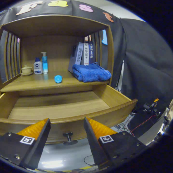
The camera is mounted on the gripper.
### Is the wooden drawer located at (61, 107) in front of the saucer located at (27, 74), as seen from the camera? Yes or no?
Yes.

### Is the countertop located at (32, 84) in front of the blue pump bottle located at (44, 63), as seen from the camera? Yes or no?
Yes.

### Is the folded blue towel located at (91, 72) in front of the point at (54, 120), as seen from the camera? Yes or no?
No.

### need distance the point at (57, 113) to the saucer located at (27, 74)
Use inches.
14.6 in.

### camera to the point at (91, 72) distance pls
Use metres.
0.348 m.

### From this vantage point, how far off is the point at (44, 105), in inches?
12.6 in.

